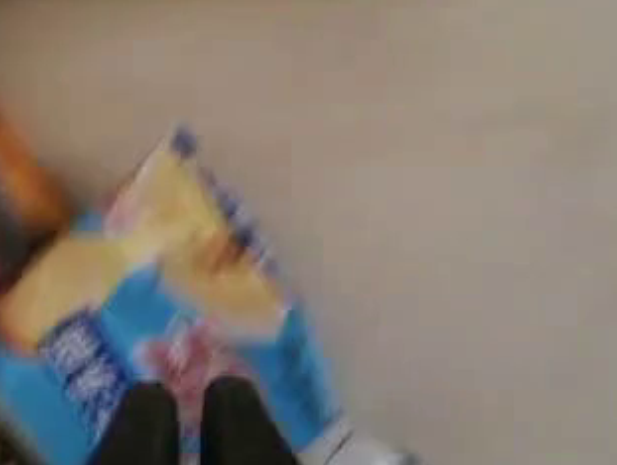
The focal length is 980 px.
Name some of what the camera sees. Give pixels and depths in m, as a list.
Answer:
- blue-white bag (157, 281): 0.335 m

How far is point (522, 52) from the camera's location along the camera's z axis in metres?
0.374

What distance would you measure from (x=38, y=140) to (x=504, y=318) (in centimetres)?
21.2

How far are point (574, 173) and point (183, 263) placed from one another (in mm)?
139

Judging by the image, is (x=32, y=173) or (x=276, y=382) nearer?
(x=276, y=382)

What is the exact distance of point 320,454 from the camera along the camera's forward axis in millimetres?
308

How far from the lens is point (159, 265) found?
337 mm

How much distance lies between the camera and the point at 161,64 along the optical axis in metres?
0.416

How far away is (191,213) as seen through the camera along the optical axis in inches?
13.52

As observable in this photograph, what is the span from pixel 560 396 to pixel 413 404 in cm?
4.6

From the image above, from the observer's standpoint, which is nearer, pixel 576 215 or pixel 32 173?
pixel 576 215

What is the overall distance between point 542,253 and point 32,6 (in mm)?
259

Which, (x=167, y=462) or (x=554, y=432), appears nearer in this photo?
(x=167, y=462)

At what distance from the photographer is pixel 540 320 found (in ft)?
1.108

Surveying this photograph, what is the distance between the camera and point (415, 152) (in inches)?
14.58

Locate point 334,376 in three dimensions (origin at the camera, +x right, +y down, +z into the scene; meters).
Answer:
(0.009, 0.050, 0.349)

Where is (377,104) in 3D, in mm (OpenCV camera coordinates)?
(27, -50, 381)

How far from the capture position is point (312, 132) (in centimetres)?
38.5
